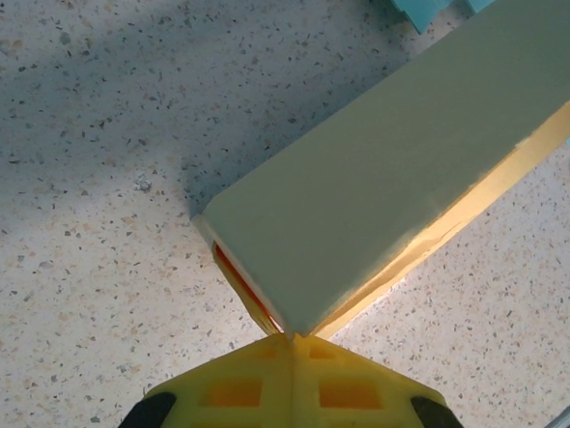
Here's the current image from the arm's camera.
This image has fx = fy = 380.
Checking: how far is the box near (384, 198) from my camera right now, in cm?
10.3 centimetres
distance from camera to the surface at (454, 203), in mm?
101 millimetres
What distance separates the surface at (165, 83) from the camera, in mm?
179 millimetres
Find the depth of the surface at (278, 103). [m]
0.196 metres
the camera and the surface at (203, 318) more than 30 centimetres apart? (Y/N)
N
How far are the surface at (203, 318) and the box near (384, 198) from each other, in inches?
5.0 inches
